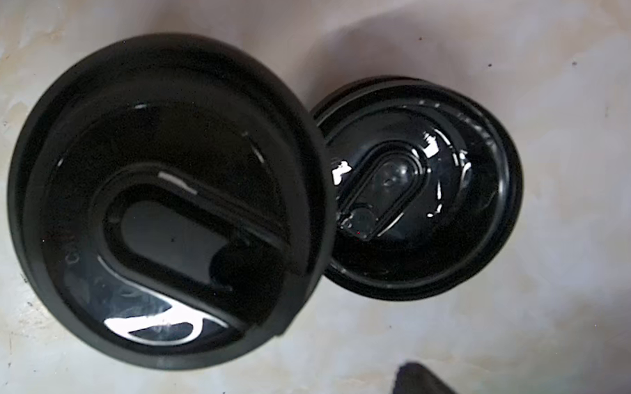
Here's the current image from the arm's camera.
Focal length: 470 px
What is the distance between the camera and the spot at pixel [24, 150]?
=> 0.105 meters
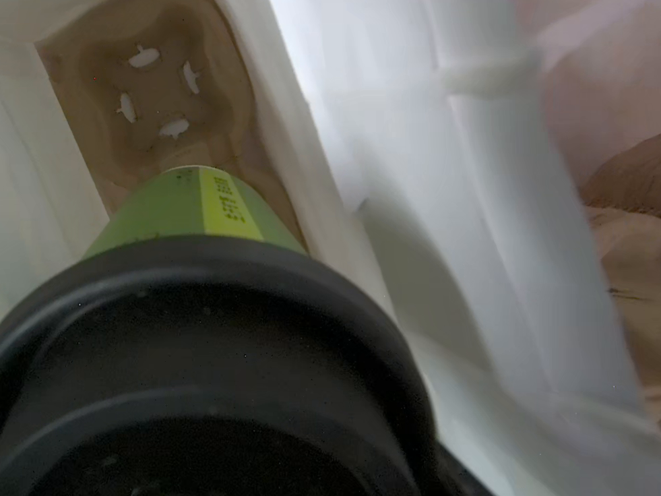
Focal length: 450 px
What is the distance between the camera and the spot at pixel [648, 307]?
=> 0.324 meters
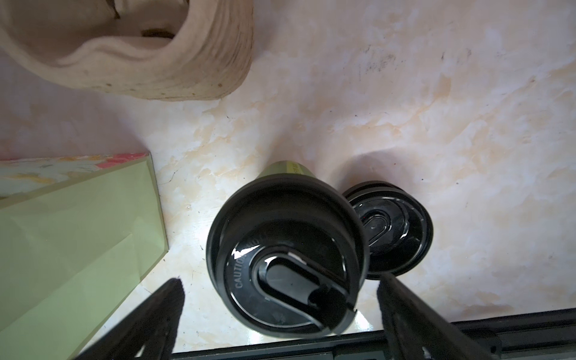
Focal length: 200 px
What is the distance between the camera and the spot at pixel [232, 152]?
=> 0.210 meters
